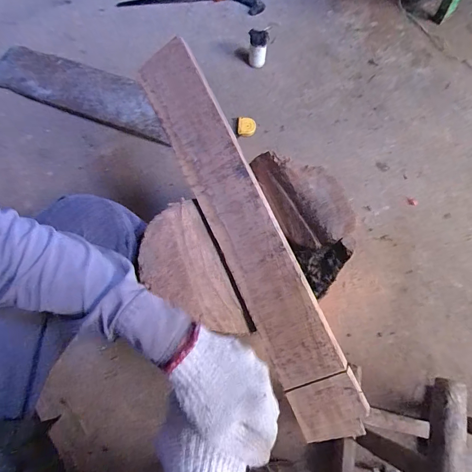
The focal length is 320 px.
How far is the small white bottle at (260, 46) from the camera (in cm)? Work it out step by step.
Edge pixels: (259, 29), (259, 68)
Physical size ≈ 12.4 cm
Size in pixels = 68 − 29 = 39 px
Depth = focal length × physical size ÷ size in pixels = 320 × 12.4 ÷ 39 = 101.7 cm
